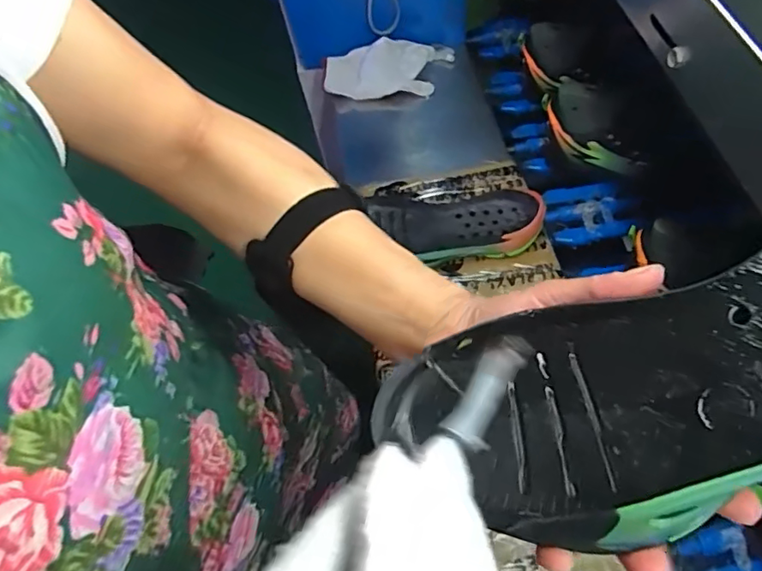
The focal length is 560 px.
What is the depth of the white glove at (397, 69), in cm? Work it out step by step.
Edges: (324, 70), (454, 61)
Physical span ≈ 20.9 cm
Span in the image = √((454 − 324)² + (70 − 61)²) = 130 px
Depth = focal length × physical span ÷ span in the image = 560 × 20.9 ÷ 130 = 90.0 cm
